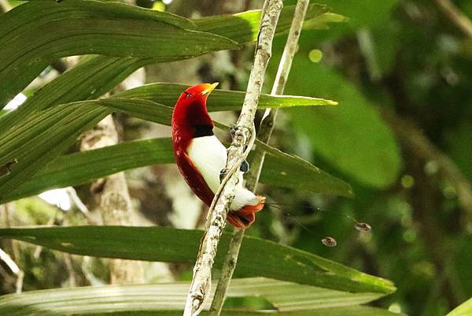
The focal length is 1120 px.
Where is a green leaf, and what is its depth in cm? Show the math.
Location: (218, 97)
Opposite edges: (117, 94), (336, 103)
Apparent size = sqrt((336 - 117)^2 + (103 - 94)^2) = 219 px
Real size: about 24.0 cm
Depth = focal length * real size / apparent size = 1120 * 24.0 / 219 = 122.7 cm
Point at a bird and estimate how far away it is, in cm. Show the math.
Location: (208, 155)
Opposite edges: (179, 97), (242, 228)
Apparent size = sqrt((242 - 179)^2 + (228 - 97)^2) = 145 px
Real size: about 14.2 cm
Depth = focal length * real size / apparent size = 1120 * 14.2 / 145 = 109.7 cm
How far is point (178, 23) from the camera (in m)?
1.143
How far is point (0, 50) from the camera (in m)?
1.155
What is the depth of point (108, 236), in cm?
132.7
